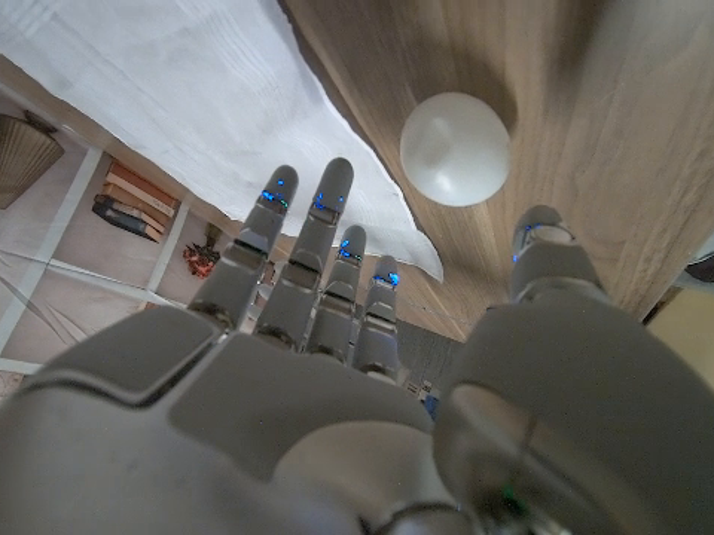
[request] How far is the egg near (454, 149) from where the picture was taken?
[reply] I'd say 13.9 cm.
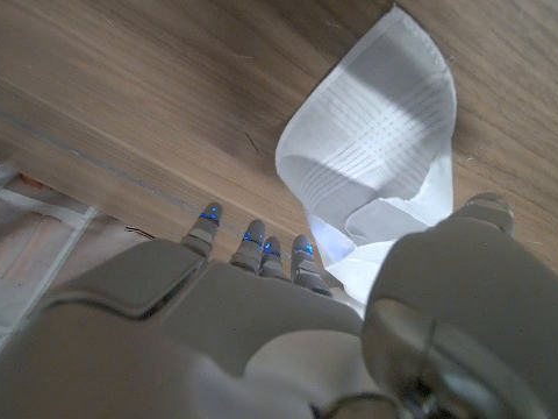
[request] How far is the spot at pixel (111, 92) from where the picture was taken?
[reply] I'd say 21.8 cm.
